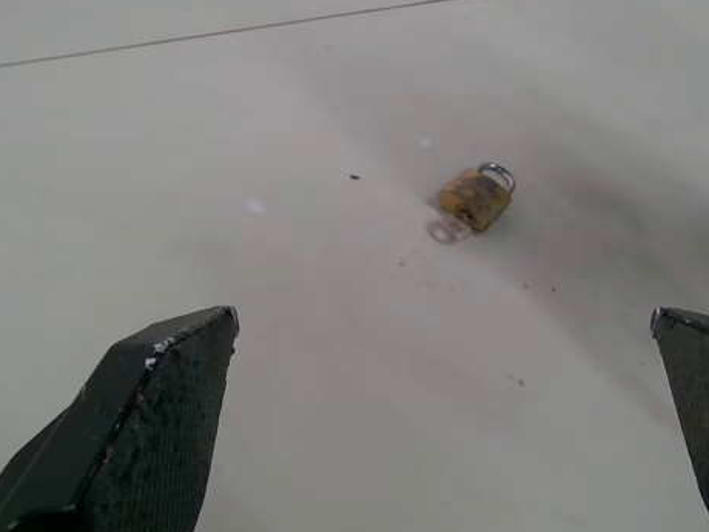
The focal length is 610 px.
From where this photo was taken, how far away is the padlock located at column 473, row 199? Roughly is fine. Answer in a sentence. Looking through the camera, the padlock located at column 473, row 199 is about 24 centimetres away.
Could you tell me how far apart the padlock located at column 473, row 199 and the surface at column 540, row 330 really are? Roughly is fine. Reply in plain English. Straight-line distance, the padlock located at column 473, row 199 to the surface at column 540, row 330: 6 centimetres.
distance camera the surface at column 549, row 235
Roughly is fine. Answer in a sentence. The surface at column 549, row 235 is at a depth of 25 centimetres.
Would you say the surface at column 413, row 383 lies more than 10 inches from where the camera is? No
